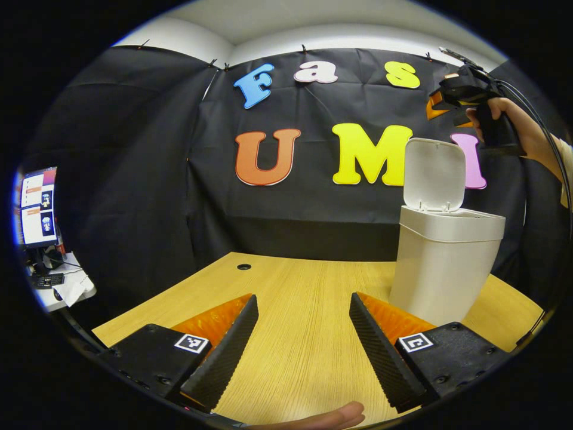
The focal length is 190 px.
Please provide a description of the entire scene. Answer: A light wooden table stands before black curtains on which large, colourful letters are displayed, and a white bin with its lid raised rests on the right side of the table. The two black and orange jaws of a gripper extend into view from the bottom, while a person's hand holds another black and orange device at the upper right. A lit screen is visible at the far left, and part of another hand appears at the bottom edge.
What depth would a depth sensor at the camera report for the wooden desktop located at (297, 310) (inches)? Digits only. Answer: 15.0
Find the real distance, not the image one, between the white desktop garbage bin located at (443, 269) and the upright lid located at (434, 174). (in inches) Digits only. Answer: 10.4
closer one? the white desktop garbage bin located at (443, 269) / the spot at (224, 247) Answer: white desktop garbage bin located at (443, 269)
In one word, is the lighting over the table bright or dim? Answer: Bright
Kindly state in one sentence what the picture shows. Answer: The picture shows a wide-angle view from a gripper facing a wooden table with an open white bin, set against a black curtain decorated with colourful letters.
